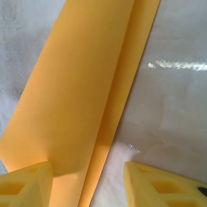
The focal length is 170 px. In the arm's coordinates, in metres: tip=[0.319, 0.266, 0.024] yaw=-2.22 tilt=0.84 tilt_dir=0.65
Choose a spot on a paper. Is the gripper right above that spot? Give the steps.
Paper: pixel (79, 86)
Going straight down, the gripper lands at: (105, 159)
Offset right in the image ≈ -0.010 m
Offset up in the image ≈ 0.045 m
Image right, in the arm's axes = (cos(yaw), sin(yaw)) = (cos(-2.22), sin(-2.22)) = (-0.605, -0.797)
Image up, in the arm's axes = (-sin(yaw), cos(yaw)) = (0.797, -0.605)
Move = offset right * image right + offset up * image up = -0.010 * (-0.605, -0.797) + 0.045 * (0.797, -0.605) = (0.042, -0.019) m
New position = tip + move = (0.319, 0.266) + (0.042, -0.019) = (0.361, 0.247) m
Distance to move = sqrt(0.042^2 + (-0.019)^2) = 0.046 m
Lined up (within 0.02 m)? 0.046 >= 0.02, so no
